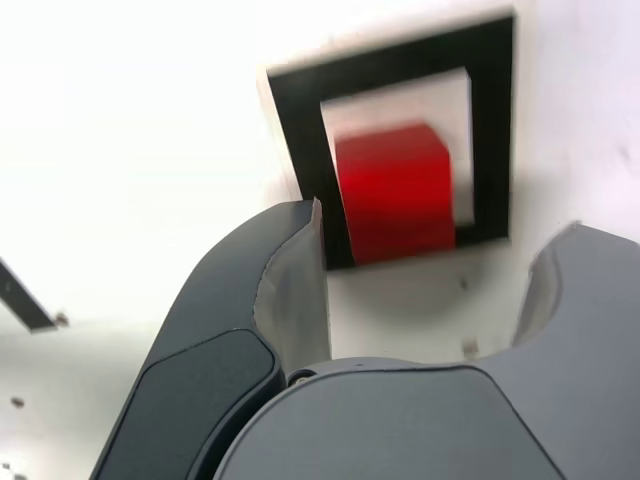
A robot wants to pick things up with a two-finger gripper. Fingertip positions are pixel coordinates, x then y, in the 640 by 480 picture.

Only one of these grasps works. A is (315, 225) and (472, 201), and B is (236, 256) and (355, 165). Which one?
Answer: A

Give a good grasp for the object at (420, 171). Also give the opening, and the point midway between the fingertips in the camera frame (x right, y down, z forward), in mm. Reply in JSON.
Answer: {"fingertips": [[317, 194], [461, 167]], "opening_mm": 62, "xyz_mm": [31, -26, 169]}

